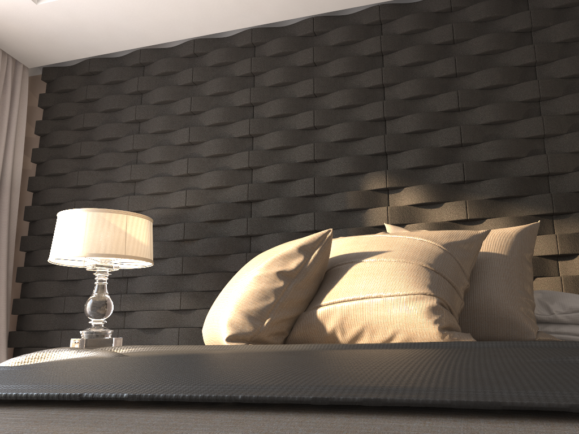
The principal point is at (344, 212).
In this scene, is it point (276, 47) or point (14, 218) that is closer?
point (276, 47)

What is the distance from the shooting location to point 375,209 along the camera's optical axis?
262cm

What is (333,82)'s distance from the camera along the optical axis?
9.38 ft

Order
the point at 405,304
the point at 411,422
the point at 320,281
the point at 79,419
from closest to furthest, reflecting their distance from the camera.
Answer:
the point at 411,422, the point at 79,419, the point at 405,304, the point at 320,281

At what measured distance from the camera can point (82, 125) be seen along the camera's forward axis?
3264 mm

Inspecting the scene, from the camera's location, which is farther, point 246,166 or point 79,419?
point 246,166

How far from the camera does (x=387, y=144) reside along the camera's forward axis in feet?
8.75

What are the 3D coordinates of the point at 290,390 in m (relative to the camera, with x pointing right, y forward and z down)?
(-0.07, 0.61, 0.22)

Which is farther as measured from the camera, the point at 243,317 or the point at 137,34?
the point at 137,34

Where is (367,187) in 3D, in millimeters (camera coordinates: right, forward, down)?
(124, 2670, -130)

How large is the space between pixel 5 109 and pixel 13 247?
0.90 meters

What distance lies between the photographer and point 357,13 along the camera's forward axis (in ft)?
9.58

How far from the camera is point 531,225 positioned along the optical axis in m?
1.95

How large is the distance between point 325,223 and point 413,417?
2.15 metres

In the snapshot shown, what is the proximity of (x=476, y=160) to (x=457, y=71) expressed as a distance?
500 mm

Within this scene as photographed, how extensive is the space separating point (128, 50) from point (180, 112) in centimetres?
74

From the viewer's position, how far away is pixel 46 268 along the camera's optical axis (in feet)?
10.3

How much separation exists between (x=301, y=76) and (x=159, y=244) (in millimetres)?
1293

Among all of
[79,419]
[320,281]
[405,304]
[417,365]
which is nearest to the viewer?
[79,419]

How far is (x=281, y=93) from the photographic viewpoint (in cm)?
295

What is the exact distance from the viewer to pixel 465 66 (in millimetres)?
2648

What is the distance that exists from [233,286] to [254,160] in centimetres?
141

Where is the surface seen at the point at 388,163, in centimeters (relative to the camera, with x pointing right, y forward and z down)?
(24, 269, -26)
